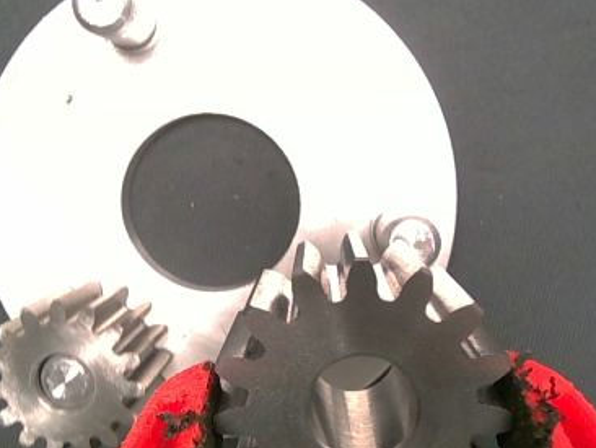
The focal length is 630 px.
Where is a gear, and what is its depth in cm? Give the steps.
Pixel: (78, 359)
Endpoints: (23, 445), (115, 291)
Size in pixels = √((115 − 23)² + (445 − 291)²) = 179 px
Real size ≈ 4.4 cm
Distance = focal length × real size ÷ size in pixels = 630 × 4.4 ÷ 179 = 15.5 cm
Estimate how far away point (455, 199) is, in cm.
17.3
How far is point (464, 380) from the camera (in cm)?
8.4
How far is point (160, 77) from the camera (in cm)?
17.2
